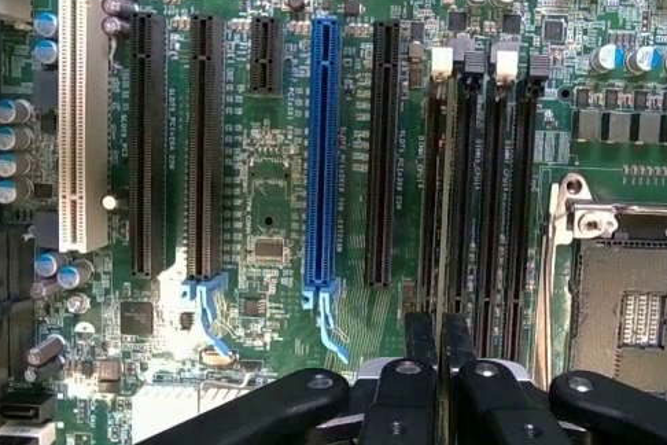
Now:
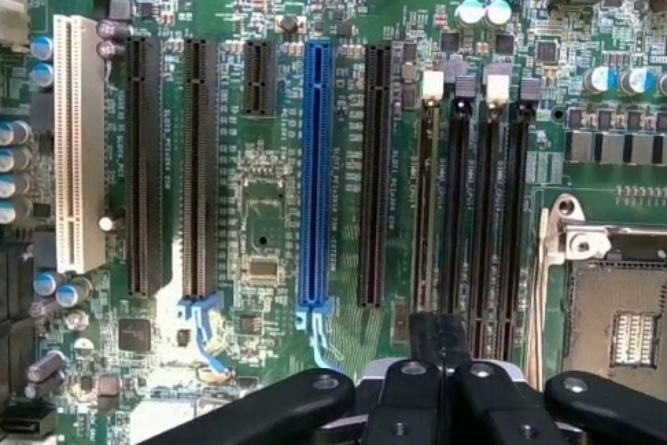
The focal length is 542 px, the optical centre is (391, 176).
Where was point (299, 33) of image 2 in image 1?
[306, 12]
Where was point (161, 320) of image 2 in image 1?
[164, 303]
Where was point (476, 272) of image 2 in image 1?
[484, 252]
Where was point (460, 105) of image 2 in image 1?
[468, 82]
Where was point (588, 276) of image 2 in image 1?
[595, 256]
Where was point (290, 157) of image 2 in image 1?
[296, 136]
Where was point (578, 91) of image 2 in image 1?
[585, 70]
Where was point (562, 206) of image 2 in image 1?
[569, 186]
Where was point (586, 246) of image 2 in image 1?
[594, 225]
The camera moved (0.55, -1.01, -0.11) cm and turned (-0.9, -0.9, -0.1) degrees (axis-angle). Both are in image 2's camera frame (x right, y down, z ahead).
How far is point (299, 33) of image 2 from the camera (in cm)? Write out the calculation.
Same point in image 1: (306, 12)
Lens distortion: small
With the camera's turn undone = (306, 12) rotated by (0.9, 0.9, 0.1) degrees = (315, 3)
Shift in y = 3 - 33 = -30 px
Pixels from centre = 3 - 176 = -173 px
Depth = (focal length × move down - pixels from centre × move ahead) / shift = (542 × (-1.01) - (-173) × (-0.11)) / (-30) = (-547.42 - 19.03) / (-30) = -566.45 / (-30) = 18.9 cm
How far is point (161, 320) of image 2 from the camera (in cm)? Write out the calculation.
Same point in image 1: (164, 303)
Lens distortion: small
With the camera's turn undone = (164, 303) rotated by (0.9, 0.9, 0.1) degrees = (175, 293)
Shift in y = 293 - 320 = -27 px
Pixels from centre = 293 - 176 = 117 px
Depth = (focal length × move down - pixels from centre × move ahead) / shift = (542 × (-1.01) - 117 × (-0.11)) / (-27) = (-547.42 - (-12.87)) / (-27) = -534.55 / (-27) = 19.8 cm
